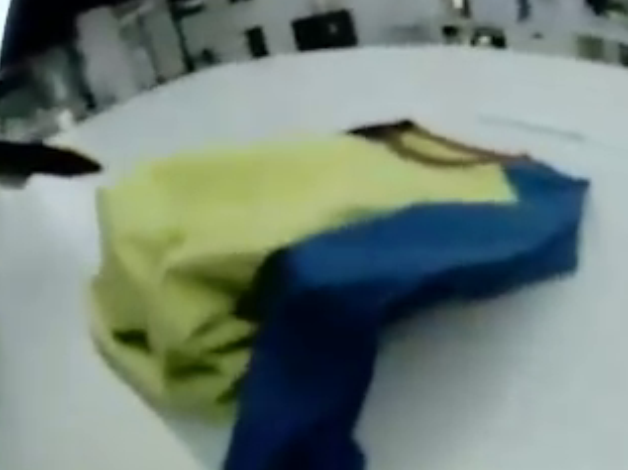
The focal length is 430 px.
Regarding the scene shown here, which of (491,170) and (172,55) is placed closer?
(491,170)

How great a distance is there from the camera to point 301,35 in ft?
8.639

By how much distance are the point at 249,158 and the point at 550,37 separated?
7.382 feet

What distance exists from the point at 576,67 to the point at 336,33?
6.823 ft

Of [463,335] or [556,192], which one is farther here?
[556,192]

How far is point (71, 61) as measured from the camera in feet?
15.217

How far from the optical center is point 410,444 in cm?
13.5

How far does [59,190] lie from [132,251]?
0.503m

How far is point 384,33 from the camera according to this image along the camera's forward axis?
269.6 centimetres

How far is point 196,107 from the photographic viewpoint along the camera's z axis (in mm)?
868

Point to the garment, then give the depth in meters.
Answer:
(261,237), 0.165 meters

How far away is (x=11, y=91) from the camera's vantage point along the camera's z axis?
4.320 meters

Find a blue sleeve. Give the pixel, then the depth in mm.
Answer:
[305,408], 119 mm

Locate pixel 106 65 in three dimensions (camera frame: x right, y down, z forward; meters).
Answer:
(-2.733, -2.364, 4.874)

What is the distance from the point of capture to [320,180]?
1.061 ft

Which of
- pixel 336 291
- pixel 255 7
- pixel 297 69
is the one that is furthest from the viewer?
pixel 255 7

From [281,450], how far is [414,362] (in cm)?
7.8

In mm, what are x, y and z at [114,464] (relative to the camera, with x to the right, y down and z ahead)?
(-87, 95, 147)

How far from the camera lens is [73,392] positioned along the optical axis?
191 millimetres
